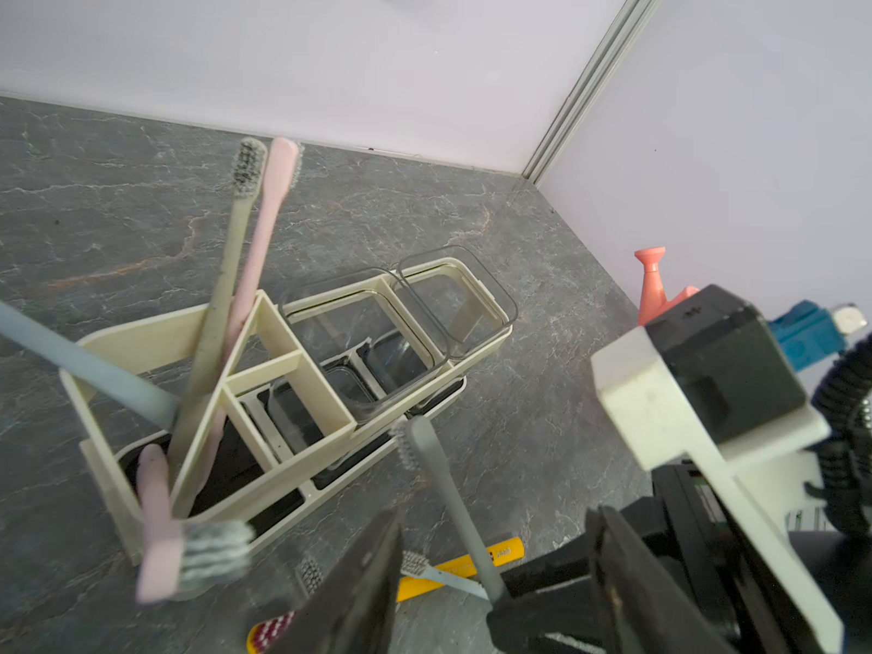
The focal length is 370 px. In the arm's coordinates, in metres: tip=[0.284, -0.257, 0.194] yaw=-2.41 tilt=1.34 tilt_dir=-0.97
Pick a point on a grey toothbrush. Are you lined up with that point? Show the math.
Grey toothbrush: pixel (126, 387)
Spot straight below the gripper: (328, 647)
Error right in the picture ≈ -0.117 m
Error up in the picture ≈ 0.051 m
Picture right, in the arm's axes = (cos(yaw), sin(yaw)) = (cos(-2.41), sin(-2.41)) = (-0.744, -0.668)
Picture up, in the arm's axes = (-sin(yaw), cos(yaw)) = (0.668, -0.744)
Move = error right × picture right + error up × picture up = -0.117 × (-0.744, -0.668) + 0.051 × (0.668, -0.744) = (0.121, 0.040) m
Target = tip + move = (0.284, -0.257) + (0.121, 0.040) = (0.405, -0.217) m
Length of the move = √(0.121² + 0.040²) = 0.127 m
Lined up (within 0.02 m)? 0.127 ≥ 0.02, so no
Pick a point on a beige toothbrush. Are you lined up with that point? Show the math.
Beige toothbrush: pixel (249, 164)
Spot straight below the gripper: (328, 647)
Error right in the picture ≈ -0.105 m
Error up in the picture ≈ 0.108 m
Picture right, in the arm's axes = (cos(yaw), sin(yaw)) = (cos(-2.41), sin(-2.41)) = (-0.744, -0.668)
Picture up, in the arm's axes = (-sin(yaw), cos(yaw)) = (0.668, -0.744)
Move = error right × picture right + error up × picture up = -0.105 × (-0.744, -0.668) + 0.108 × (0.668, -0.744) = (0.150, -0.010) m
Target = tip + move = (0.284, -0.257) + (0.150, -0.010) = (0.434, -0.267) m
Length of the move = √(0.150² + (-0.010)²) = 0.150 m
Lined up (within 0.02 m)? 0.150 ≥ 0.02, so no
